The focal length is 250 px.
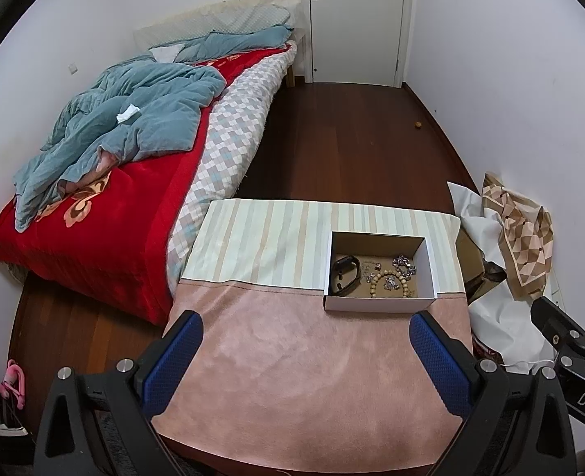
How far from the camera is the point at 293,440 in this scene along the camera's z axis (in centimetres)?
29.6

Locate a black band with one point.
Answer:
(345, 274)

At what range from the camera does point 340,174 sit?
50.10 inches

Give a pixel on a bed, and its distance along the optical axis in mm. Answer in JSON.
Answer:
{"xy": [98, 190], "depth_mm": 616}

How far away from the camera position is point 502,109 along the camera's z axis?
2.336ft

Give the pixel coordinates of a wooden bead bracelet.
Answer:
(387, 282)

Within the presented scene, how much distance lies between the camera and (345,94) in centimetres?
187.1

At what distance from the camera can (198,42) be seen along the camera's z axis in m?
1.510

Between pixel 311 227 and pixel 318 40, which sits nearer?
pixel 311 227

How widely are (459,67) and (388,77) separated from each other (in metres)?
1.080

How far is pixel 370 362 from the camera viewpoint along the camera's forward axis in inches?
14.18

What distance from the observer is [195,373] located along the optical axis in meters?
0.364

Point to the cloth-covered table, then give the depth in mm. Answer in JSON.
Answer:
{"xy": [295, 354], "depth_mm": 381}

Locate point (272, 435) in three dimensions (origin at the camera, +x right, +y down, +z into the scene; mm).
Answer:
(-35, 306, 303)

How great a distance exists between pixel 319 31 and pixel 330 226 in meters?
2.067

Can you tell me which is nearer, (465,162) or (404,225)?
(404,225)

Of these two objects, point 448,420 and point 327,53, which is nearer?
point 448,420

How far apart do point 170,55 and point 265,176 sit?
1477mm

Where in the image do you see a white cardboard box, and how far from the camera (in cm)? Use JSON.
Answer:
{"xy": [379, 303], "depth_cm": 36.6}

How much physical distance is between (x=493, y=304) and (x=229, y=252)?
2.823 feet

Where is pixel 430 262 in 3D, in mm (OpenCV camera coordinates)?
(233, 42, 378)

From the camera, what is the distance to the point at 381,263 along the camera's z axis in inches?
18.18
